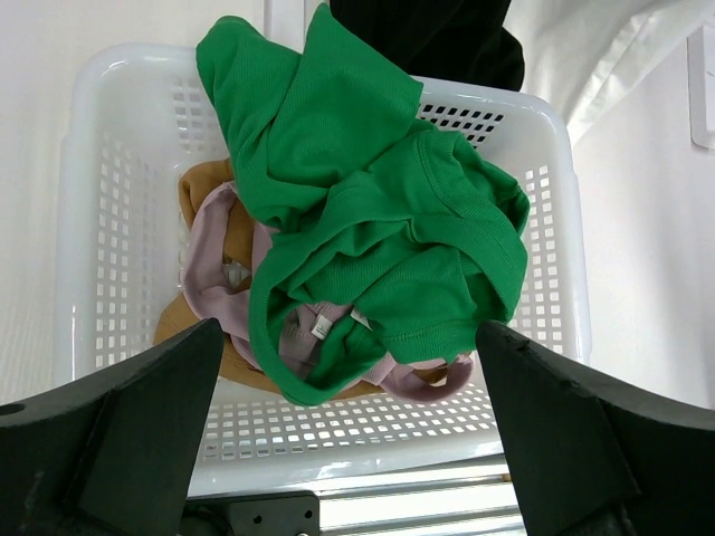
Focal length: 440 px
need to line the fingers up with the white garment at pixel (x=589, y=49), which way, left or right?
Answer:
right
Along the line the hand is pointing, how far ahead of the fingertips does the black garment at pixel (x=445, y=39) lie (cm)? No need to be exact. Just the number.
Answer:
30
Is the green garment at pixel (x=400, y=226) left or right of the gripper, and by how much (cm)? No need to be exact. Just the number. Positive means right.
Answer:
3
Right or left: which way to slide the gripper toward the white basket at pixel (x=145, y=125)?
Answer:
left
